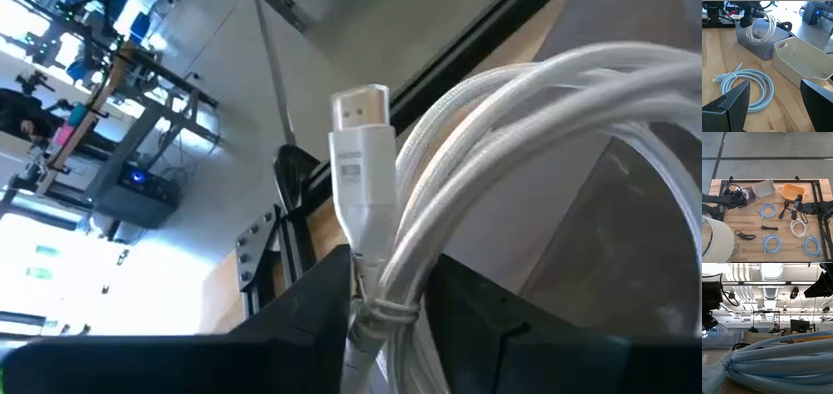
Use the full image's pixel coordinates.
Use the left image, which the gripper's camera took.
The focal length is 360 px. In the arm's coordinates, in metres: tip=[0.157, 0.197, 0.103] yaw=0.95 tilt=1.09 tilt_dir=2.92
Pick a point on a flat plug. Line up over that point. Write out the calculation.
Flat plug: at (362, 142)
Going straight down, the gripper lands at: (386, 262)
Gap right in the image ≈ 0.016 m (as if seen from straight overhead; perspective puts the point's pixel left of the landing spot)
Gap up in the image ≈ 0.015 m
Image right, in the arm's axes = (cos(yaw), sin(yaw)) = (cos(0.95), sin(0.95)) = (0.582, 0.813)
Image up, in the arm's axes = (-sin(yaw), cos(yaw)) = (-0.813, 0.582)
Move = gap right × image right + gap up × image up = 0.016 × (0.582, 0.813) + 0.015 × (-0.813, 0.582) = (-0.003, 0.022) m
New position = tip + move = (0.157, 0.197) + (-0.003, 0.022) = (0.154, 0.219) m
Distance to move = √((-0.003)² + 0.022²) = 0.022 m
Already lined up (within 0.02 m)? 0.022 ≥ 0.02, so no
